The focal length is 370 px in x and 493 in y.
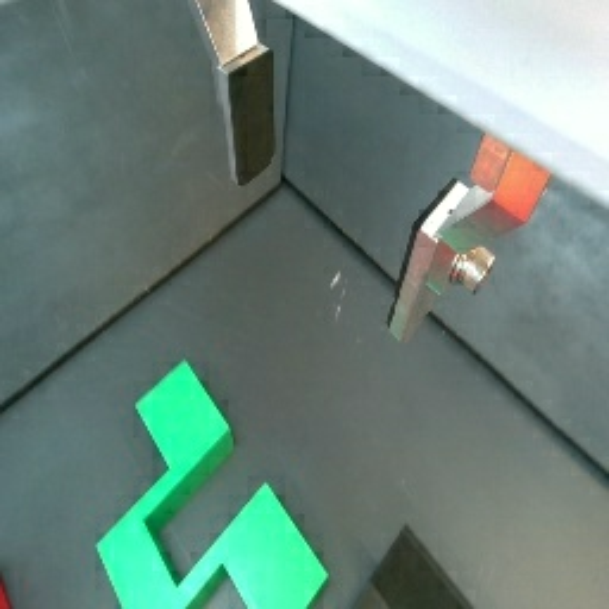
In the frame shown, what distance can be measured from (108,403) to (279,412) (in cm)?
14.5

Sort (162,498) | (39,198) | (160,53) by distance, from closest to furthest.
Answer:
(162,498)
(39,198)
(160,53)

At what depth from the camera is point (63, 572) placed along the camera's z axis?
0.255 meters

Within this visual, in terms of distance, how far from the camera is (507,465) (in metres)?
0.294

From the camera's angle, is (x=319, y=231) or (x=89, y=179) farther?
(x=319, y=231)

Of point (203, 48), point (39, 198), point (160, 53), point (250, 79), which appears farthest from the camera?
point (203, 48)

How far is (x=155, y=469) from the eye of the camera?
11.36 inches

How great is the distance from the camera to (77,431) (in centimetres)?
30.1

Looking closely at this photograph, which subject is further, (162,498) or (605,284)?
(605,284)

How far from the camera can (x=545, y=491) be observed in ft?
0.935

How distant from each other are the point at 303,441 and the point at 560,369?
215mm

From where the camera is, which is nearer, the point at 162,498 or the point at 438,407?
the point at 162,498

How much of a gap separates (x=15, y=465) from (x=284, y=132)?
35.3cm

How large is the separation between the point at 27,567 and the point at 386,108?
1.364 ft

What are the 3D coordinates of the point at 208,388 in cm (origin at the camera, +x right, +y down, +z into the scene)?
(-7.7, 5.3, 32.1)

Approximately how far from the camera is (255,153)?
0.568ft

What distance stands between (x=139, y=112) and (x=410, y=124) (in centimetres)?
25.8

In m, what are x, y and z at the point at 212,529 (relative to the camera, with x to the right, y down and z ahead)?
(-0.061, 0.121, 0.269)

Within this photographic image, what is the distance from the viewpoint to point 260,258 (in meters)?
0.391

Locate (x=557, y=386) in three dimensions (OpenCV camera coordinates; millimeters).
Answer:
(214, 49, 303)

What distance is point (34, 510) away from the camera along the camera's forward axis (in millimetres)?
273

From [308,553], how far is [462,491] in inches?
5.12

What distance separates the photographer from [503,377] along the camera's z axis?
32.5 cm
